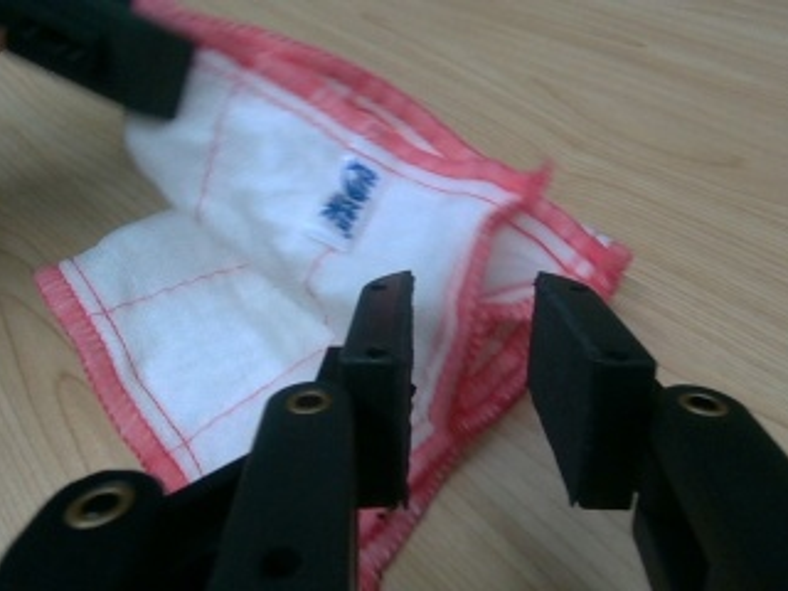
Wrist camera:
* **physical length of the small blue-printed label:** 22 millimeters
